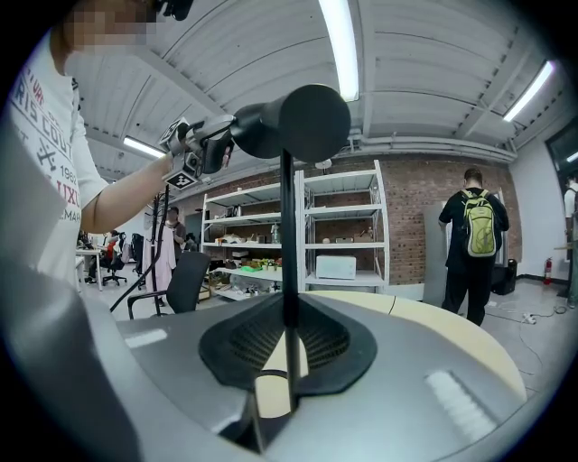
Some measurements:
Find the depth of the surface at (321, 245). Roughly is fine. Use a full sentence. From the viewpoint of this photo, the surface at (321, 245) is 1.5m away.
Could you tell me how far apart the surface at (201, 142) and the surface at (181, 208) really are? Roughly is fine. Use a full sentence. The real-world distance between the surface at (201, 142) and the surface at (181, 208) is approximately 5.0m.
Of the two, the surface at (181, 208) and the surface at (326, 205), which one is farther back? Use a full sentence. Of the surface at (181, 208) and the surface at (326, 205), the more remote from the camera is the surface at (181, 208).
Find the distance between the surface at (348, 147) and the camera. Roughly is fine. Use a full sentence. The camera is separated from the surface at (348, 147) by 2.0m.
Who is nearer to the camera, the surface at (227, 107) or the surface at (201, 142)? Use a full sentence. For the surface at (227, 107) versus the surface at (201, 142), closer to the camera is the surface at (201, 142).
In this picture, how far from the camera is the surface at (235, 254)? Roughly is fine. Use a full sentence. Relative to the camera, the surface at (235, 254) sits at a depth of 2.4m.
